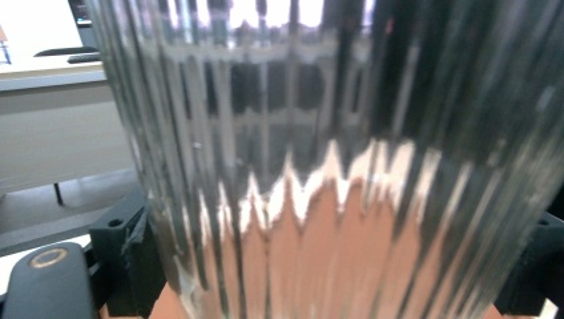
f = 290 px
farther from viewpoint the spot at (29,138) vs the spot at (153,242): spot at (29,138)
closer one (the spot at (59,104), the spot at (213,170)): spot at (213,170)
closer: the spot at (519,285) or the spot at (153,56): spot at (153,56)
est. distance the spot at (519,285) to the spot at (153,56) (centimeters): 10.0
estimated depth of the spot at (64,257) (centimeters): 6.4
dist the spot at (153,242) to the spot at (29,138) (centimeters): 148.8
